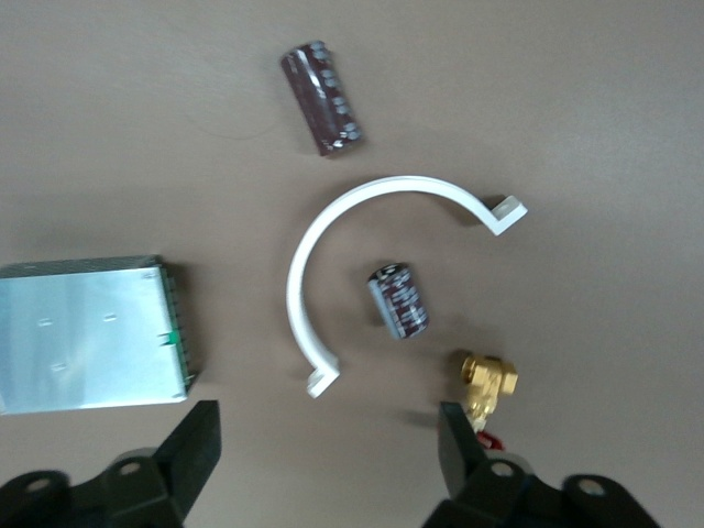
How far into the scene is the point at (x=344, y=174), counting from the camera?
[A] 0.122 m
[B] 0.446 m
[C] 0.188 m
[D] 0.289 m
[D] 0.289 m
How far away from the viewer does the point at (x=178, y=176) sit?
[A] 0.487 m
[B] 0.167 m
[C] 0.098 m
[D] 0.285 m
[D] 0.285 m
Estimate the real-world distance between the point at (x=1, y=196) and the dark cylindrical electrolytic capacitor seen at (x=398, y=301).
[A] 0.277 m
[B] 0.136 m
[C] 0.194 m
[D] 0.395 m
[A] 0.277 m
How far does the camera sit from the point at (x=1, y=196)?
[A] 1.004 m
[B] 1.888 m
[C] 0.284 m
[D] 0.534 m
[C] 0.284 m
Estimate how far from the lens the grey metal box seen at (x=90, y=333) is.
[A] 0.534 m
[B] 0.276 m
[B] 0.276 m
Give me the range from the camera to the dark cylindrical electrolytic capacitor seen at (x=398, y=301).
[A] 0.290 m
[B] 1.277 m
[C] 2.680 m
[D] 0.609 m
[A] 0.290 m
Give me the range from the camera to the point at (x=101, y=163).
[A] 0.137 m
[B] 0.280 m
[B] 0.280 m
